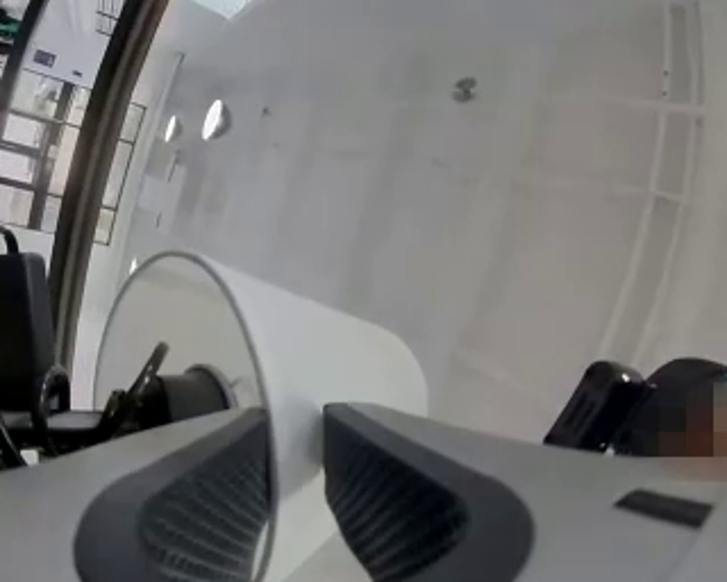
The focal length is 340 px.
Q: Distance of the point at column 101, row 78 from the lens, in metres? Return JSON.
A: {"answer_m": 0.417}
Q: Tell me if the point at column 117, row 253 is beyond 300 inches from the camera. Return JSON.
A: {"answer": false}
